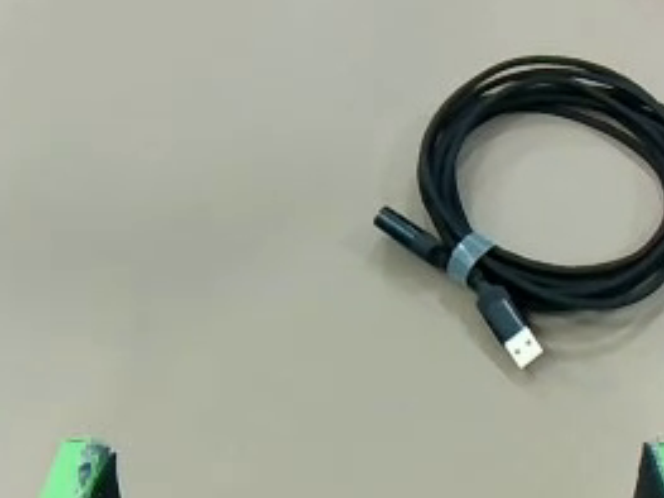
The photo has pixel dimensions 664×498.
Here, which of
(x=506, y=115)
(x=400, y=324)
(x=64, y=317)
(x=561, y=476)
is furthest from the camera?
(x=506, y=115)

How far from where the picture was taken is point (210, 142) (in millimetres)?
453

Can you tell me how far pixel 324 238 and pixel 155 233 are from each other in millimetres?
81

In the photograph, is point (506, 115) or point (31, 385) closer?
point (31, 385)

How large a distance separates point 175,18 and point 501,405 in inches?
11.64

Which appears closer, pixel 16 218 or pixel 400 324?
pixel 400 324

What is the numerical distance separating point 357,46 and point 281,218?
11.5 cm

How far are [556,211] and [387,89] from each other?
111mm

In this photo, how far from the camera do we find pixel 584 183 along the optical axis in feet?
1.344

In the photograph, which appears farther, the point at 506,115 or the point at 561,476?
the point at 506,115

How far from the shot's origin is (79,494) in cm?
11.9

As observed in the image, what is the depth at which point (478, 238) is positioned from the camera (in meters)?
0.376

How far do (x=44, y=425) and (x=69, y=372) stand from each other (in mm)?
27

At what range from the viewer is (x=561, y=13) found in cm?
47.3

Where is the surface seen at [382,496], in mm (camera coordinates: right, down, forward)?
(19, 95, 342)

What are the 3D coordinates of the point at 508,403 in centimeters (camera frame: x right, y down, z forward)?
(7.1, 6.1, 35.6)

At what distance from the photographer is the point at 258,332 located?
0.390 meters

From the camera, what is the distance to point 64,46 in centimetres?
51.3

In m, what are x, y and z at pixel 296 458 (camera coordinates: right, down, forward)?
(-0.014, 0.083, 0.356)

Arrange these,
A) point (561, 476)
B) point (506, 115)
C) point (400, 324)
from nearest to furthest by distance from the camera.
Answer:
point (561, 476), point (400, 324), point (506, 115)

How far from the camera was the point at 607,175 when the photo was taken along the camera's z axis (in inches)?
16.16

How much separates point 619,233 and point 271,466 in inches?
7.19

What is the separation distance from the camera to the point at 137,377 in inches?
15.18
